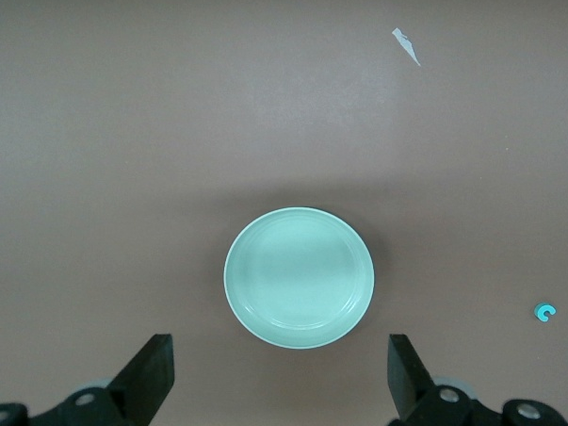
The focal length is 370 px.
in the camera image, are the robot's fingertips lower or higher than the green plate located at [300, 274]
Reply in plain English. In the camera image, the robot's fingertips appear lower than the green plate located at [300, 274].
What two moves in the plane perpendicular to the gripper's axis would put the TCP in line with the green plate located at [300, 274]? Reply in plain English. Aligning the claw with the green plate located at [300, 274] in the gripper's own frame takes 4 mm right and 63 mm down.
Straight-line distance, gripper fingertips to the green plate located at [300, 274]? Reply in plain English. The green plate lies roughly 335 mm from the fingertips.
